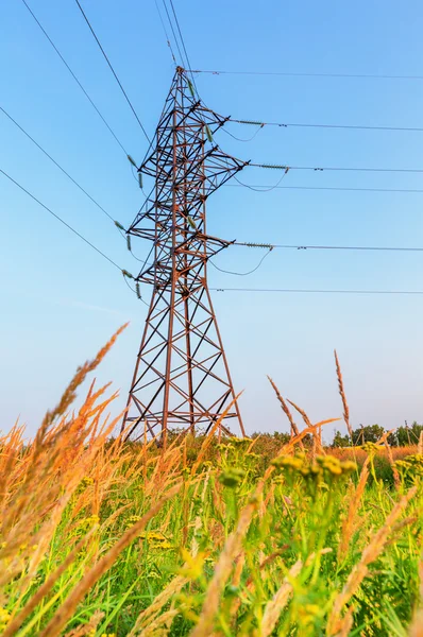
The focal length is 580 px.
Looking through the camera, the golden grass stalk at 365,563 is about 26.6 inches away.
